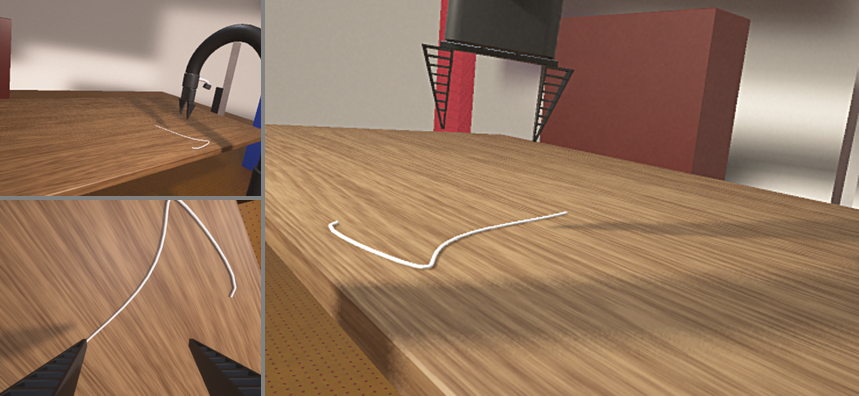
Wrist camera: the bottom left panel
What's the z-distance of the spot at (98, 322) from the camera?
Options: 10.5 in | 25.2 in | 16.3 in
10.5 in
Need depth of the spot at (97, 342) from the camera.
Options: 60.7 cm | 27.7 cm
27.7 cm
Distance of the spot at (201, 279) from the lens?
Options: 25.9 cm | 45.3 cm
25.9 cm
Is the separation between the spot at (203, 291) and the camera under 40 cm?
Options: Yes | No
Yes
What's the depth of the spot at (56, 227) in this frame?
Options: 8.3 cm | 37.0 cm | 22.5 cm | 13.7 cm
22.5 cm
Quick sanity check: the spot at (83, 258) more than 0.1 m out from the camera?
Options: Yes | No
Yes
